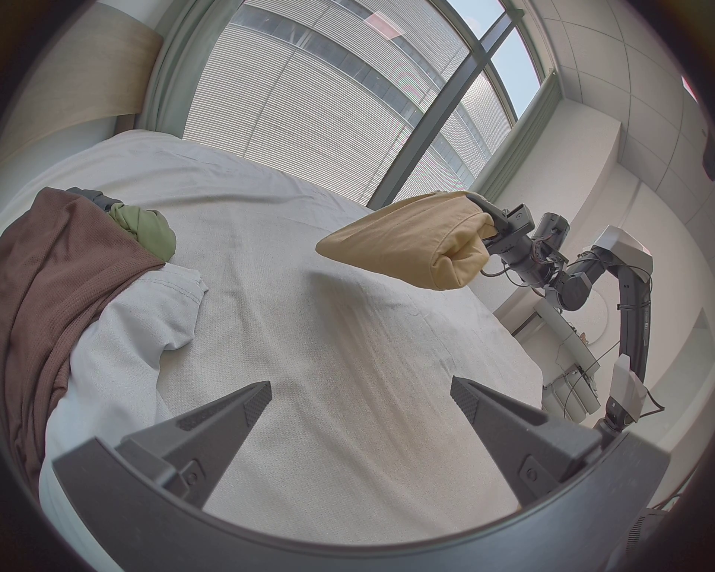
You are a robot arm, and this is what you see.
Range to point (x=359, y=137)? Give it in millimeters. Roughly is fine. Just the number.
1043
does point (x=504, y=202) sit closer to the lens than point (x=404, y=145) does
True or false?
false
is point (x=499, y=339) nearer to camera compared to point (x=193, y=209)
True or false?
false
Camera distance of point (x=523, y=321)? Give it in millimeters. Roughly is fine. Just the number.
1872
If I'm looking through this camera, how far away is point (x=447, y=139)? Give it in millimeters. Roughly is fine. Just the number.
1181
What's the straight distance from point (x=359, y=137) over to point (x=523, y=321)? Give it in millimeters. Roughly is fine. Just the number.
2552
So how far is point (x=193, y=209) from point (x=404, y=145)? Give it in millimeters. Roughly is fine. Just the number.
1423
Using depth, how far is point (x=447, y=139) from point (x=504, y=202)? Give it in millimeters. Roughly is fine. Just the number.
955
